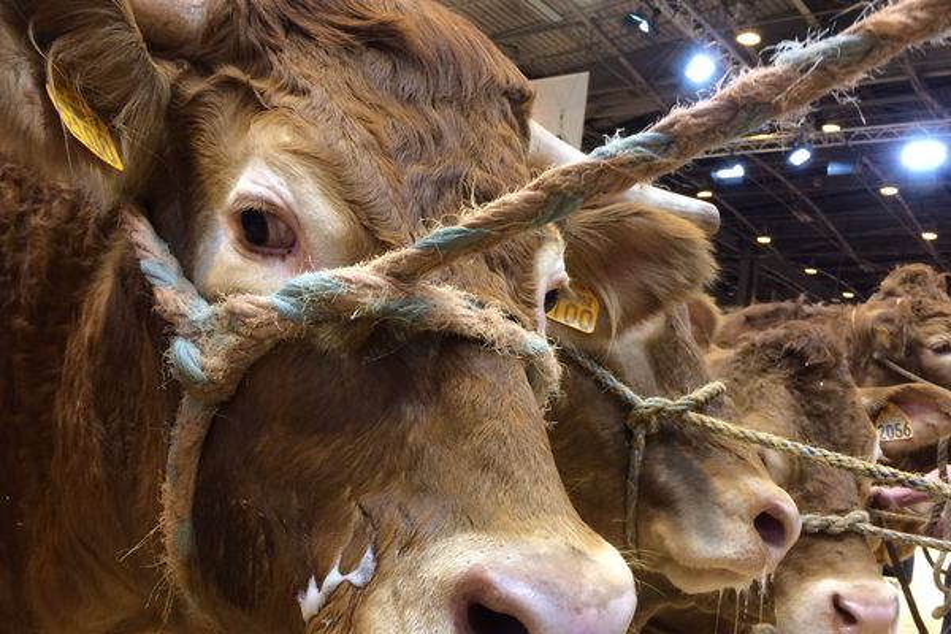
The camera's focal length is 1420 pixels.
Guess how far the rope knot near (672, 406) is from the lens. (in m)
I'd estimate 1.267 m.
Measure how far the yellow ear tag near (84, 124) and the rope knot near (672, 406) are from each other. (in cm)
About 59.0 cm apart.
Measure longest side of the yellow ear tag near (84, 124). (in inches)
I make the yellow ear tag near (84, 124) about 2.9 in.
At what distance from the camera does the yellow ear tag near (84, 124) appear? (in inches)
It's about 35.9 in away.
